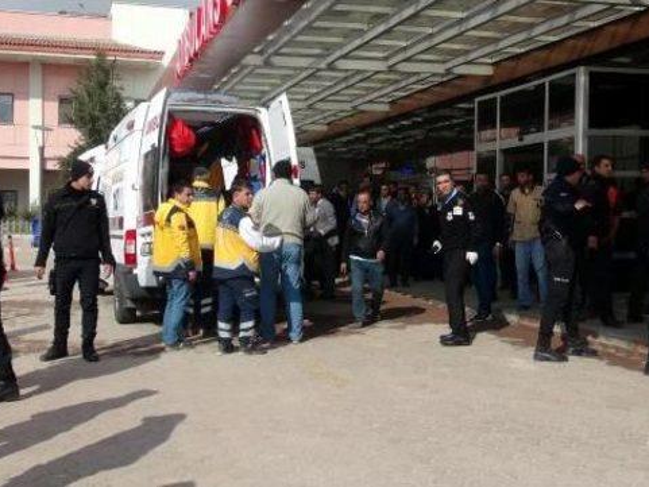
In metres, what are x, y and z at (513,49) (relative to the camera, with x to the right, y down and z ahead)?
(2.61, -2.68, 11.67)

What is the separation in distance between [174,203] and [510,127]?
695cm

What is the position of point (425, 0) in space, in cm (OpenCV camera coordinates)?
(107, -257, 897)

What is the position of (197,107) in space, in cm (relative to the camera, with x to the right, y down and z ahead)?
(-140, -150, 945)

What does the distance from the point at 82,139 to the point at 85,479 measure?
3117cm

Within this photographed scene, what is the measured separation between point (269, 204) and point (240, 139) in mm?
2238

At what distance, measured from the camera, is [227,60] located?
39.6 feet

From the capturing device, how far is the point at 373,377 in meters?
7.09

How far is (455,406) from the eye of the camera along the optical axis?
6.02 metres

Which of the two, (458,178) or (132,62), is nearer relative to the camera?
(458,178)

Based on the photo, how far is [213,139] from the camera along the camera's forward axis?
10962 mm

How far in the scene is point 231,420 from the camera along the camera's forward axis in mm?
5720

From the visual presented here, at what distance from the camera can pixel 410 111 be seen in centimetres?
1690

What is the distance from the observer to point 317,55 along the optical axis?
1193 cm

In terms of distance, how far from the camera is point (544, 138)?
12.4 meters

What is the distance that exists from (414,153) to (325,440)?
17954 mm

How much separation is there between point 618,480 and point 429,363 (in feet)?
11.0

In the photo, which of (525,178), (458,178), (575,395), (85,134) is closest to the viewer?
(575,395)

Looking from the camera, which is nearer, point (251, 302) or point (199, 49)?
point (251, 302)

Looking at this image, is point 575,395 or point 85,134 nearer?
point 575,395

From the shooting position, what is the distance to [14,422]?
5.81 metres

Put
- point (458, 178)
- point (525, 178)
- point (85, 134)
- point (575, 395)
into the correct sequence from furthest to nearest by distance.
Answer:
point (85, 134), point (458, 178), point (525, 178), point (575, 395)

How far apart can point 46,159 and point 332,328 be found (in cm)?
2933
